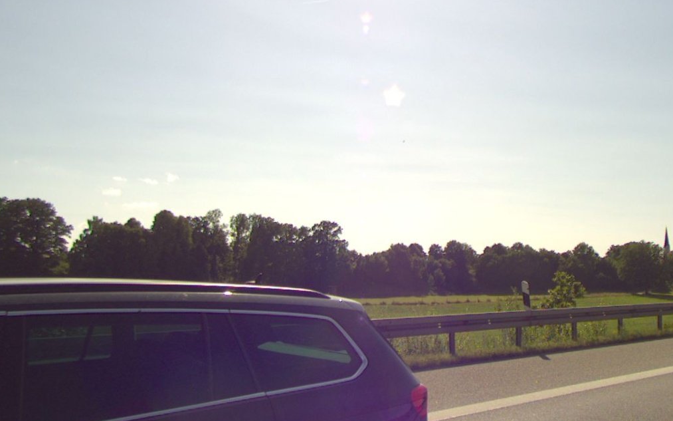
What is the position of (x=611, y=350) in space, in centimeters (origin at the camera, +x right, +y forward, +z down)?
(513, 1193, 250)

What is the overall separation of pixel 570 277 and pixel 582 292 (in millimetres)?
1060

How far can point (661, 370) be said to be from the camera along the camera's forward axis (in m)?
9.90

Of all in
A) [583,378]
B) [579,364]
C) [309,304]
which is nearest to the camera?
[309,304]

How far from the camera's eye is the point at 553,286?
27.2 metres

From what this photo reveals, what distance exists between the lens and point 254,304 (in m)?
2.76

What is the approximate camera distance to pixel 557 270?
91.0 feet

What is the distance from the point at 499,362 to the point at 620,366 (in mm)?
1835

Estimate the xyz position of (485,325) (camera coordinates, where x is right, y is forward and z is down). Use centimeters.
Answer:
(268, 1160, 198)

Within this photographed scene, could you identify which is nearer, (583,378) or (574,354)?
(583,378)

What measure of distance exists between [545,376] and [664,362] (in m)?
2.73

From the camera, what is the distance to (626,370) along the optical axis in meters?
9.54

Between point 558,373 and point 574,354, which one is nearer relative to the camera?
point 558,373

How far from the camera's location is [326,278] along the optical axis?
3.77 metres

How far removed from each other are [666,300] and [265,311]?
15.6 m

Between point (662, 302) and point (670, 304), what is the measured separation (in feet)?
1.87

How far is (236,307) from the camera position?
267cm

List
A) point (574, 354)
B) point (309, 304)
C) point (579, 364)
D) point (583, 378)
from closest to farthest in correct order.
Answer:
point (309, 304), point (583, 378), point (579, 364), point (574, 354)

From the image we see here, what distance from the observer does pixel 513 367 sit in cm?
979

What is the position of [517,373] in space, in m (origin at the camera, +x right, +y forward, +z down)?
(2.59, 9.17, 2.24)

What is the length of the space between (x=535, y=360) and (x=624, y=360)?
1562mm

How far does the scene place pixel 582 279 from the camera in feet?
90.6

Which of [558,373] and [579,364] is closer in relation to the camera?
[558,373]
